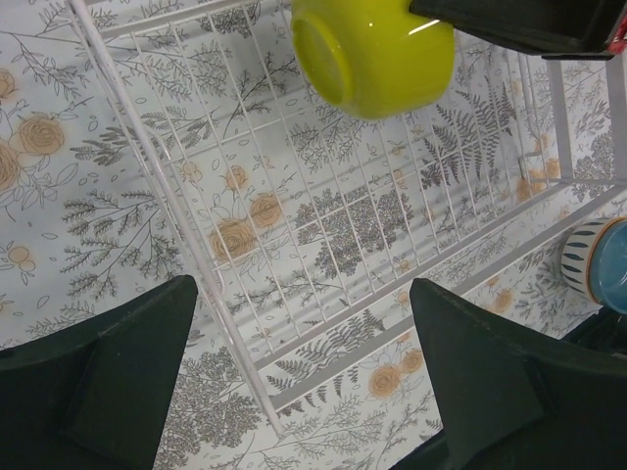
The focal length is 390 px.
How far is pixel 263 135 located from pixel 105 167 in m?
0.13

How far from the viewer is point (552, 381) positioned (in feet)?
0.21

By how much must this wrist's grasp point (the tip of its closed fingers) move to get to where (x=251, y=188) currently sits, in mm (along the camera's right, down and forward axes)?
(-46, -62, 187)

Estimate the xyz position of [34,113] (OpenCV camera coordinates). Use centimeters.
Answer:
(-19.1, -8.9, 26.8)

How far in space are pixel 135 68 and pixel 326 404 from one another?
36.0cm

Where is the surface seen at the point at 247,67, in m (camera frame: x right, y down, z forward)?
(-0.048, -0.142, 0.318)

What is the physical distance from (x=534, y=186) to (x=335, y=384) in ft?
1.11

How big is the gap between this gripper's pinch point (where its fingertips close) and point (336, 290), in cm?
24.1

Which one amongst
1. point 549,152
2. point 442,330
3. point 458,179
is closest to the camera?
point 442,330

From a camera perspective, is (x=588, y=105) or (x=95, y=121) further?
(x=588, y=105)

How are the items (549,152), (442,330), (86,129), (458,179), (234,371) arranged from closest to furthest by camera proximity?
(442,330) → (86,129) → (234,371) → (458,179) → (549,152)

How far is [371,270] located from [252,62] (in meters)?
0.23

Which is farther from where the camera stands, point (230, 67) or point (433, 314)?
point (230, 67)

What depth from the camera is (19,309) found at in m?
0.28

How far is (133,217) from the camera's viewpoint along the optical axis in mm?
304

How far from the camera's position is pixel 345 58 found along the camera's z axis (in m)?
0.20

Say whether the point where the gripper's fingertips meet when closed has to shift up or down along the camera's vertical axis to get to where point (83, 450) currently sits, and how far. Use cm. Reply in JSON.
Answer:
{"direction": "down", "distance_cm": 2.5}

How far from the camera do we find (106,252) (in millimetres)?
300

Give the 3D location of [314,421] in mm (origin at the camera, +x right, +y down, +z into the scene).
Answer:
(10, 193, 403)

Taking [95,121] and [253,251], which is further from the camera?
[253,251]

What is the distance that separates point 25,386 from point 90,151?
26.8 cm

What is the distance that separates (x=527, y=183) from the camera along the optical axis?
1.522 feet

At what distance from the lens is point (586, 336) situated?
0.56 metres

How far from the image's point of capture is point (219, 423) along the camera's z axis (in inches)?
14.25

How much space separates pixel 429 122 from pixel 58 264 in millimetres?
361

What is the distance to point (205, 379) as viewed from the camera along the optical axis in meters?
0.35

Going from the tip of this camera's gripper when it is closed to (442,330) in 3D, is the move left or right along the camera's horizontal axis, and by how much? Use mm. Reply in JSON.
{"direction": "right", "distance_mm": 43}
